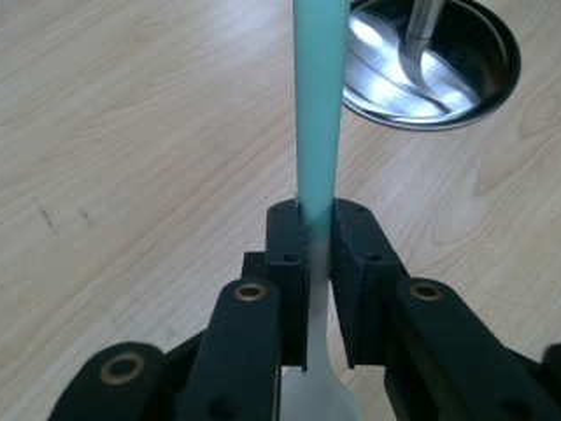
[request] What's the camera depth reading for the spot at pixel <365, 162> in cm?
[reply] about 25.1 centimeters
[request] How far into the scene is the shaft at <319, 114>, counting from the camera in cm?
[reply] about 8.4 centimeters
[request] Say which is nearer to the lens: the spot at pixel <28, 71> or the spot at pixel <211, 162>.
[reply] the spot at pixel <211, 162>
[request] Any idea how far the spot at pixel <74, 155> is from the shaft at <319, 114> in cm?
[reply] about 24.5 centimeters
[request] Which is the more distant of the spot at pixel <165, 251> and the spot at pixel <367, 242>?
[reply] the spot at pixel <165, 251>
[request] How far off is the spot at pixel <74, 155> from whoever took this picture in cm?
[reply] about 27.1 centimeters
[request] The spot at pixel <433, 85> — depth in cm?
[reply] about 27.1 centimeters
